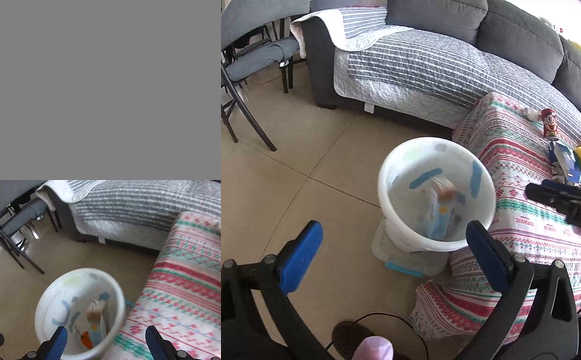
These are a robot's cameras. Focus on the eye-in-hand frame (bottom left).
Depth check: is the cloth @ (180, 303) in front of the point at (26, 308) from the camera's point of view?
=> Yes
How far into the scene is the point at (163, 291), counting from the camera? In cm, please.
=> Around 18.6 cm
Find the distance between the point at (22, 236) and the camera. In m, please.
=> Around 1.584 m
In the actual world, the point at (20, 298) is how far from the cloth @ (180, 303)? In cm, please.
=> Around 96.7 cm
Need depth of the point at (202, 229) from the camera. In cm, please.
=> Around 25.6 cm
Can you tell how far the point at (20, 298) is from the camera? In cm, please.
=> Around 76.9 cm
